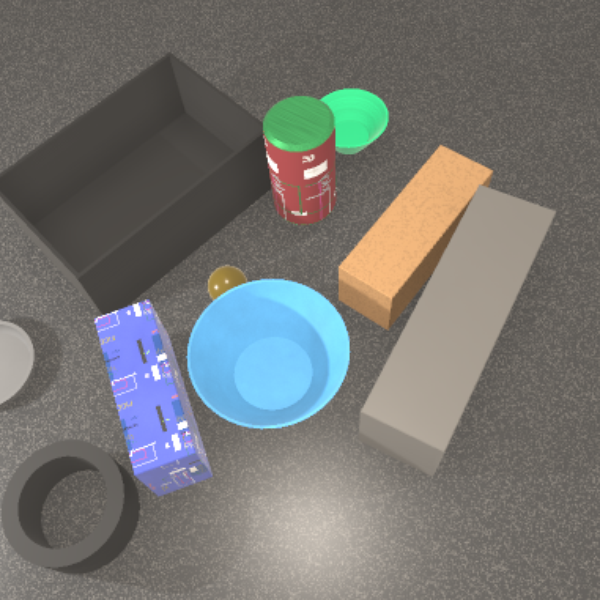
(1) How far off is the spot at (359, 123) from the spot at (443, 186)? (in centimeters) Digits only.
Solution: 16
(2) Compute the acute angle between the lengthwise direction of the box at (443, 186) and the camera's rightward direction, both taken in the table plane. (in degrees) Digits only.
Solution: 53
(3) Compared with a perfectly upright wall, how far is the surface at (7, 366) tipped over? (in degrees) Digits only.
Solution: 90
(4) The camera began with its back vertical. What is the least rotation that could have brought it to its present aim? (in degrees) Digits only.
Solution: 61
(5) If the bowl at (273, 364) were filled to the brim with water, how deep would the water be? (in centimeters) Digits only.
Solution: 5
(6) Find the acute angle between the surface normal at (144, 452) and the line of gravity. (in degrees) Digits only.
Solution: 0
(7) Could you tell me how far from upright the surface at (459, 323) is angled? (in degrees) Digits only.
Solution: 90
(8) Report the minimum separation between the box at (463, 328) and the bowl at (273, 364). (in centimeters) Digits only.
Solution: 3
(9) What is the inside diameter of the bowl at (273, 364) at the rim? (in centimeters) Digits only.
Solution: 14
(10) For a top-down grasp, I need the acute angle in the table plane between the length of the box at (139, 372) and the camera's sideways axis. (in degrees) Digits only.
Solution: 69
